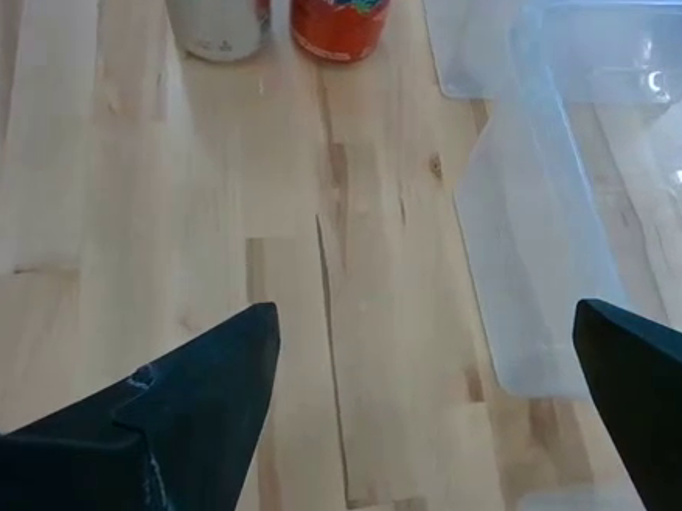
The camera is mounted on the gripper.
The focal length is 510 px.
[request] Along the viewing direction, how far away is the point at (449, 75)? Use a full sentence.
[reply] The point at (449, 75) sits 368 millimeters from the camera.
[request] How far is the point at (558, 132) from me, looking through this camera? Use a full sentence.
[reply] The estimated depth of the point at (558, 132) from the camera is 184 millimeters.
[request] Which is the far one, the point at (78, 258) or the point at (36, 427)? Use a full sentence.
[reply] Of the point at (78, 258) and the point at (36, 427), the more distant from the viewpoint is the point at (78, 258).
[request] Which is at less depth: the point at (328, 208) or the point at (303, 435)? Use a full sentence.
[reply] The point at (328, 208) and the point at (303, 435) differ in depth, and the closer of them is the point at (303, 435).
